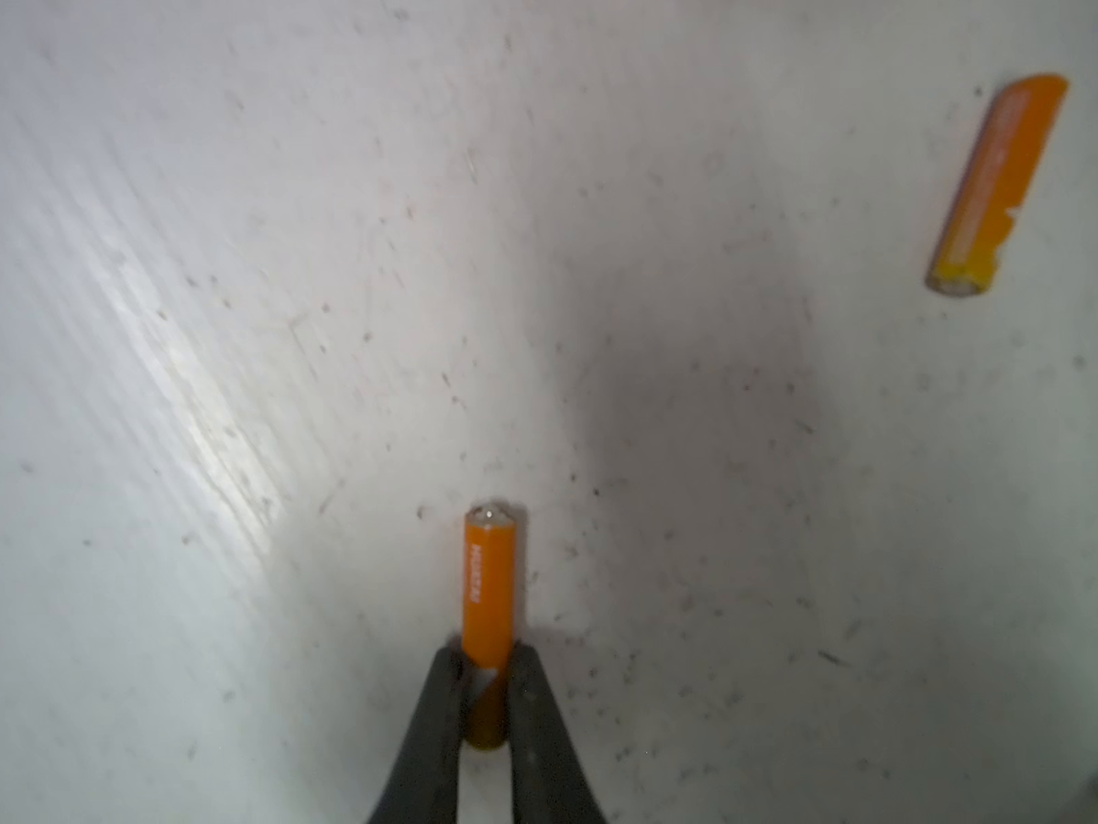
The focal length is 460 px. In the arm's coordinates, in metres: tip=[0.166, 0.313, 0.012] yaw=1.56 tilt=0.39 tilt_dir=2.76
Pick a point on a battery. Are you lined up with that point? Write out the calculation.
Battery: pixel (488, 577)
Where the gripper would land: (480, 669)
Gap right in the image ≈ 0.002 m
Gap up in the image ≈ 0.020 m
Image right, in the arm's axes = (cos(yaw), sin(yaw)) = (cos(1.56), sin(1.56)) = (0.011, 1.000)
Image up, in the arm's axes = (-sin(yaw), cos(yaw)) = (-1.000, 0.011)
Move = gap right × image right + gap up × image up = 0.002 × (0.011, 1.000) + 0.020 × (-1.000, 0.011) = (-0.020, 0.002) m
Goal = tip + move = (0.166, 0.313) + (-0.020, 0.002) = (0.146, 0.315) m
Distance to move = √((-0.020)² + 0.002²) = 0.02010 m
Lined up (within 0.02 m)? 0.02010 ≥ 0.02, so no
